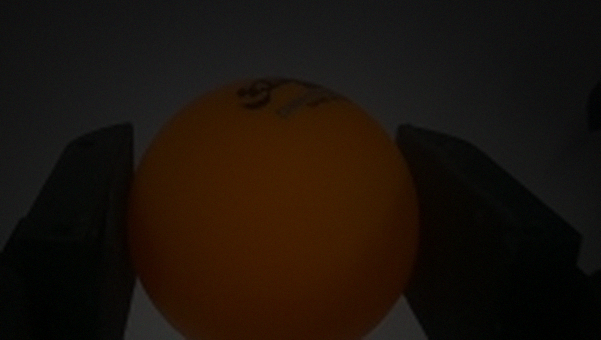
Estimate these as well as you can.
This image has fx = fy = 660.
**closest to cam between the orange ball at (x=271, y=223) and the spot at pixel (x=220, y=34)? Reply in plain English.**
Closer: the orange ball at (x=271, y=223)

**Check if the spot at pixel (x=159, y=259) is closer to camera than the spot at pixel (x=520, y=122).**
Yes.

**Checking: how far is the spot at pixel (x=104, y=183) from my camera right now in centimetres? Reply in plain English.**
The camera is 8.5 centimeters from the spot at pixel (x=104, y=183).

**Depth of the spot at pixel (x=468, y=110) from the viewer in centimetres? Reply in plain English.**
Close to 29.3 centimeters.

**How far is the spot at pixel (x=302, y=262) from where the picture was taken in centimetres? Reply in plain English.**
Somewhere near 8.3 centimeters.

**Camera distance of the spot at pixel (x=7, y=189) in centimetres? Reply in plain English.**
Roughly 21.0 centimeters.

